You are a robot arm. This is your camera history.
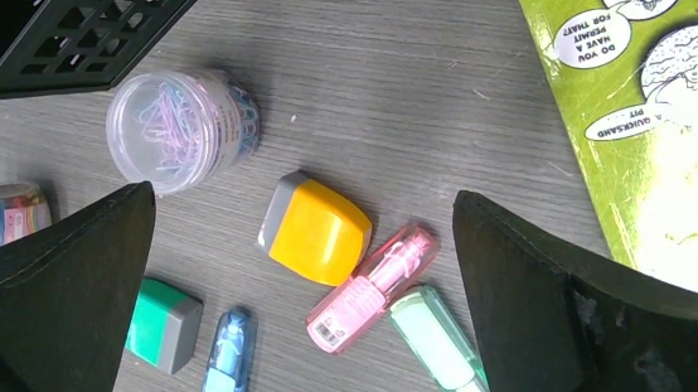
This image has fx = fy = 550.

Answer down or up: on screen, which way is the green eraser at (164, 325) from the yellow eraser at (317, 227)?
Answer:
down
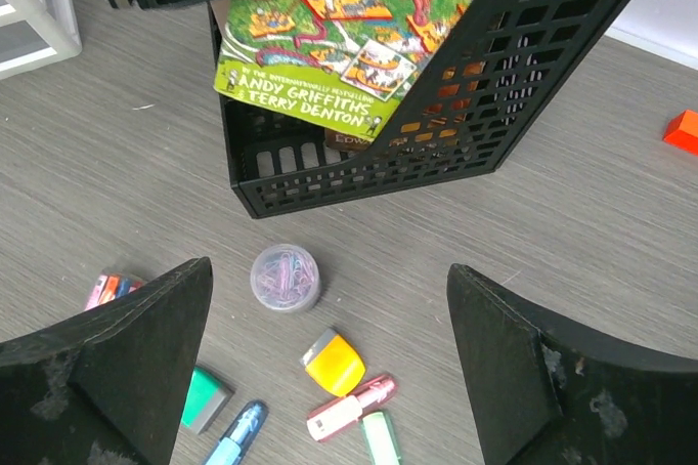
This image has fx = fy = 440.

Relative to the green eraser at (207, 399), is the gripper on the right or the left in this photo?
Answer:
right
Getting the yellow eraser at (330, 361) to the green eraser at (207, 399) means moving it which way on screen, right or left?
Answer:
left
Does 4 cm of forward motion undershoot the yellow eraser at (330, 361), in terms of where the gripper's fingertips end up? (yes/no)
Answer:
yes
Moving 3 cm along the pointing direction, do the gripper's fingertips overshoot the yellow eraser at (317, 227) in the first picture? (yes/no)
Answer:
no
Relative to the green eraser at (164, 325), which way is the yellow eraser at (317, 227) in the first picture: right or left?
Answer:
right
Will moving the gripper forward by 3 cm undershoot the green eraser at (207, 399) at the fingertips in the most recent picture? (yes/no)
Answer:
yes
